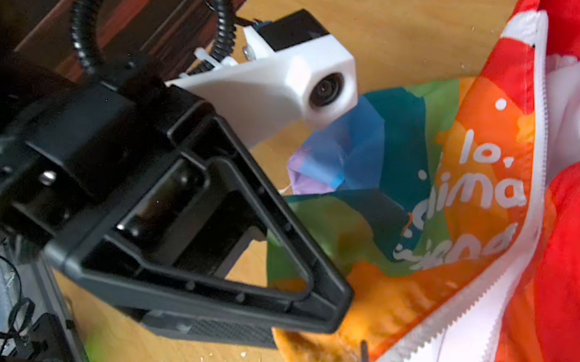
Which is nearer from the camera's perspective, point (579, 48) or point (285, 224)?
point (285, 224)

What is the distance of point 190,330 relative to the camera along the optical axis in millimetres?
164

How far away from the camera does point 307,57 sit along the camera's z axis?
18.9 centimetres

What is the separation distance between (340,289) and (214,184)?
58 mm

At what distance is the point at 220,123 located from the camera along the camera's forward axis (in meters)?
0.155

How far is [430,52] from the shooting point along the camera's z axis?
41.9 centimetres

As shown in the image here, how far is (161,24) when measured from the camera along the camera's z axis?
711 millimetres

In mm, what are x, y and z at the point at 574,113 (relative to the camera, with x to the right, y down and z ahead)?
(214, -48, 276)

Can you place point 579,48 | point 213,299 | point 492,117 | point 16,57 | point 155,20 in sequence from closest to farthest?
point 213,299 < point 16,57 < point 492,117 < point 579,48 < point 155,20

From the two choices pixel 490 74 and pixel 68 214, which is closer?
pixel 68 214

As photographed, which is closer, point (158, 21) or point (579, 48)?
point (579, 48)

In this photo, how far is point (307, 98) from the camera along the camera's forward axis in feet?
0.648

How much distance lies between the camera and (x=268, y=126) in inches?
7.90

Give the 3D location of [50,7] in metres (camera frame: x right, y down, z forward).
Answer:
(-0.318, -0.224, 0.627)

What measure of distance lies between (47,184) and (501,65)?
27.9cm

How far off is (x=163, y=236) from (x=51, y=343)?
17.82 inches

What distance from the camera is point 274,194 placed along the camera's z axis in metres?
0.144

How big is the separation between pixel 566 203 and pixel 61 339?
0.533 m

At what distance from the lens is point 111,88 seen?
0.502ft

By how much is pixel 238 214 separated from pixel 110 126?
57 millimetres

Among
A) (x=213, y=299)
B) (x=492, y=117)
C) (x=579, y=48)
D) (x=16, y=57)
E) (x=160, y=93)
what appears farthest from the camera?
(x=579, y=48)

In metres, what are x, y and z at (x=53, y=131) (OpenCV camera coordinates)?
(-0.072, -0.015, 0.145)

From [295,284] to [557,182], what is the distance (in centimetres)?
17.6
